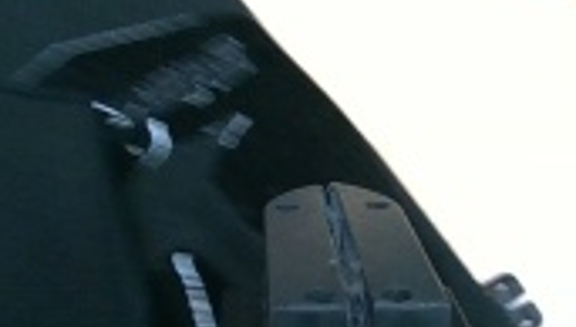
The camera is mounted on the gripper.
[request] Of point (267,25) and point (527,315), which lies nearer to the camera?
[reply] It looks like point (527,315) is nearer.
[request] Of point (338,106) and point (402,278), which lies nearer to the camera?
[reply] It looks like point (402,278) is nearer.
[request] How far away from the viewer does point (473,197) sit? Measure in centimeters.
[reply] About 14.6 cm.
